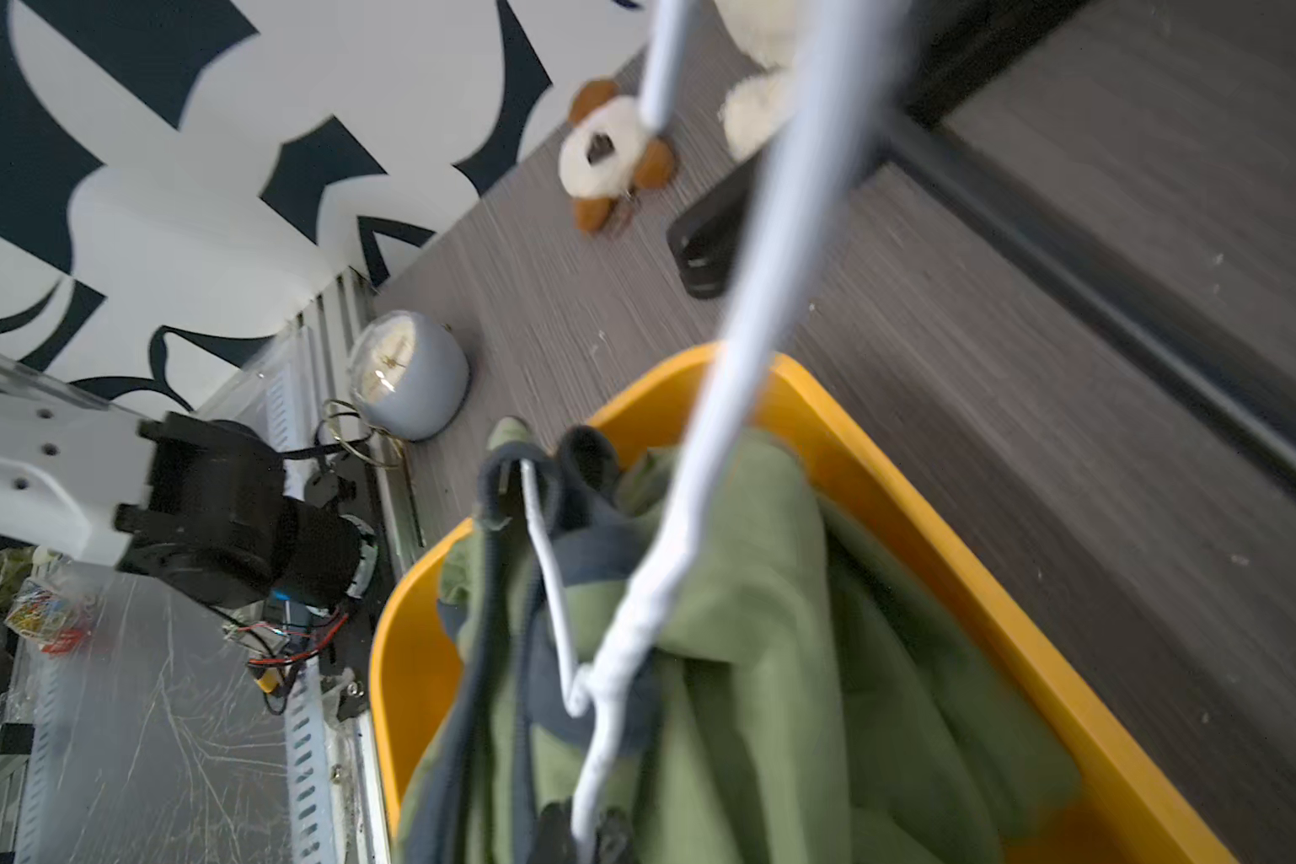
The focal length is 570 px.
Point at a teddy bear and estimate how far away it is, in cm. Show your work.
Position in the image: (613, 156)
Edges: (560, 178), (641, 123)
Size in pixels = sqrt((641 - 560)**2 + (178 - 123)**2) = 98 px
True size ~ 6.4 cm
Distance from the camera = focal length * true size / size in pixels = 570 * 6.4 / 98 = 37.2 cm
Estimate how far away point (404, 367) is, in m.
0.392
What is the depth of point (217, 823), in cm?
40.4
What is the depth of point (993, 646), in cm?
17.2
